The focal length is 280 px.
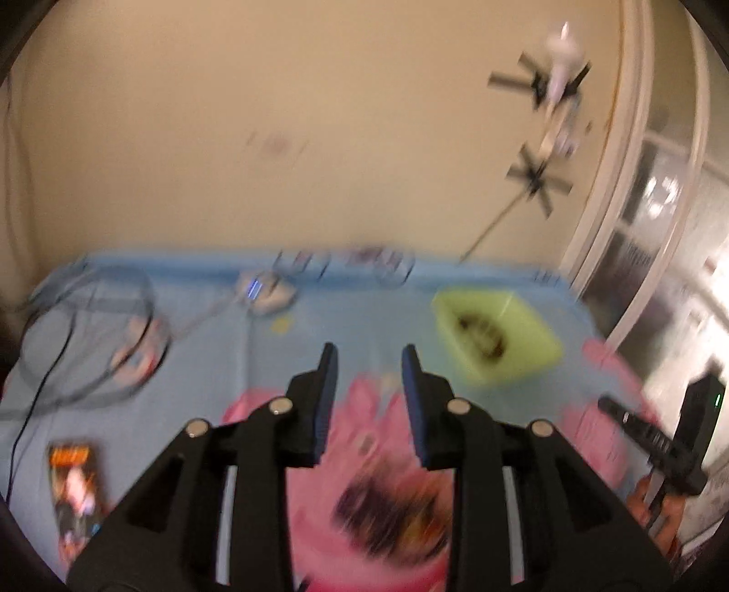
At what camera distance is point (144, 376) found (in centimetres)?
23.0

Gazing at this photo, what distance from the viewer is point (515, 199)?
0.50 m

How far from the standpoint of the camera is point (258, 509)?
41 mm

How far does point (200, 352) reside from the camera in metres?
0.28

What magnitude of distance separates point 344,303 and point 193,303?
0.736 feet

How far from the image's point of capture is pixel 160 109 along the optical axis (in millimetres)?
248

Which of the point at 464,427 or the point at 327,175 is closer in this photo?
the point at 464,427

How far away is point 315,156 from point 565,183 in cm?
56.1

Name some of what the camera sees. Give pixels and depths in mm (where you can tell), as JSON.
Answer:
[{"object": "small printed card", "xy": [73, 483]}, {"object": "brown bead bracelet", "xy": [481, 335]}, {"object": "light green tray", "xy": [533, 339], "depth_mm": 383}]

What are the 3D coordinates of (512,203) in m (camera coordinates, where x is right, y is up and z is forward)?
(0.294, 0.176, 0.505)

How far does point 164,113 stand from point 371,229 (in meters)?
0.38

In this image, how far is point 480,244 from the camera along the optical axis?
54.4 cm

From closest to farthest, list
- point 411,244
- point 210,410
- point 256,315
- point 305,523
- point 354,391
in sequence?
point 305,523 → point 210,410 → point 354,391 → point 256,315 → point 411,244

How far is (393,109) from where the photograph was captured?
0.35 meters

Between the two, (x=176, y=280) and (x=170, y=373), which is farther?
(x=176, y=280)

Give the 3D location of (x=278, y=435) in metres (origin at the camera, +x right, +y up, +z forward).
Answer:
(-0.024, -0.039, 0.065)

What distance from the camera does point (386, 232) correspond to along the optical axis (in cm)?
47.3

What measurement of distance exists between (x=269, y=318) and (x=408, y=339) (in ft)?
0.63
